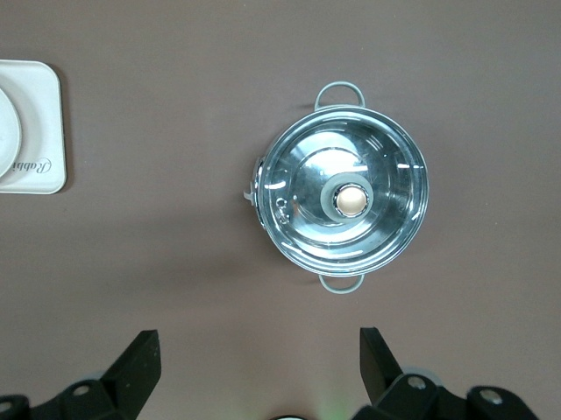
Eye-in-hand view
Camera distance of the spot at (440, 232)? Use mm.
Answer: ~620 millimeters
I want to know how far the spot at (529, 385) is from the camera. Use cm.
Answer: ~67.5 centimeters
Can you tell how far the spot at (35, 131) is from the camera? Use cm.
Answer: ~57.6 centimeters
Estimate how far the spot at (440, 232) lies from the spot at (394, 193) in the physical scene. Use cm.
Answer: ~16.5 centimeters
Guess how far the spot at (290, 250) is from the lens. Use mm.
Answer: ~494 millimeters
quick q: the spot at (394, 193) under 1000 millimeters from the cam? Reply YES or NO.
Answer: YES
